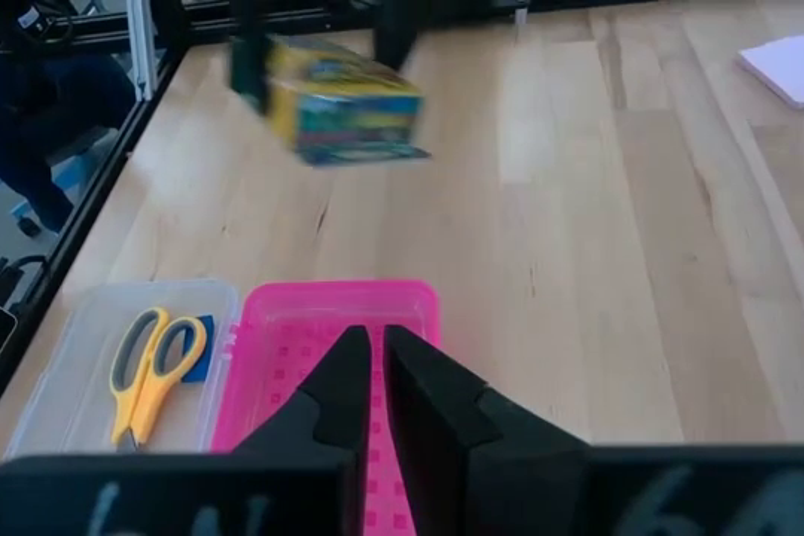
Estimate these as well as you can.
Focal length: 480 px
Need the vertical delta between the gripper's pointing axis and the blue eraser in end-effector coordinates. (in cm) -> down 14.0 cm
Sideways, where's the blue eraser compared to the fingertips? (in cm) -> left 11.1 cm
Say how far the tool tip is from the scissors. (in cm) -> 27.9 cm
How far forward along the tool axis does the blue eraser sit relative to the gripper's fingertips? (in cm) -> 20.2 cm
